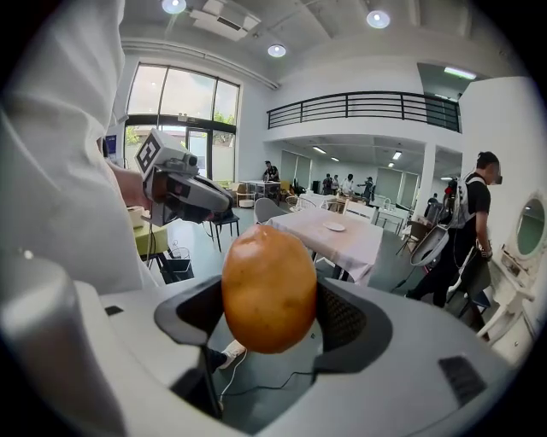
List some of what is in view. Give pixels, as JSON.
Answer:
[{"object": "food", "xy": [269, 288]}]

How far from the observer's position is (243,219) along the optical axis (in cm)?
301.7

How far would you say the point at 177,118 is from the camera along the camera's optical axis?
2564mm

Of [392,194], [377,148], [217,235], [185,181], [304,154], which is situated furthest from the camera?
[304,154]

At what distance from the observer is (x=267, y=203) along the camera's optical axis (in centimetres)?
148.9

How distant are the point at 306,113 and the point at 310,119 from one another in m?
0.268

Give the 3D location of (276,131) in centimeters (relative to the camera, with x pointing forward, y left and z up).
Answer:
(430.1, -9.4, 321.6)

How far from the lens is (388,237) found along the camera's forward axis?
8.806 ft

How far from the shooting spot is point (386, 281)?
1.380 m

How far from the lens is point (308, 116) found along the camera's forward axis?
3.470 m

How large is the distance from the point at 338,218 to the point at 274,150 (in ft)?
16.874

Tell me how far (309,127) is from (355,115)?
140.6 centimetres

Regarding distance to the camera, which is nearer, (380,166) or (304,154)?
(380,166)

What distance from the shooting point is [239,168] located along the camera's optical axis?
4396 millimetres

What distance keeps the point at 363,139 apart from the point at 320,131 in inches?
54.94

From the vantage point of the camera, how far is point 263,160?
5019 millimetres

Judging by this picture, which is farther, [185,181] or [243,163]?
[243,163]

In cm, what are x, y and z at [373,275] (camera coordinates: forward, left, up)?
(151.1, -146.0, -85.6)
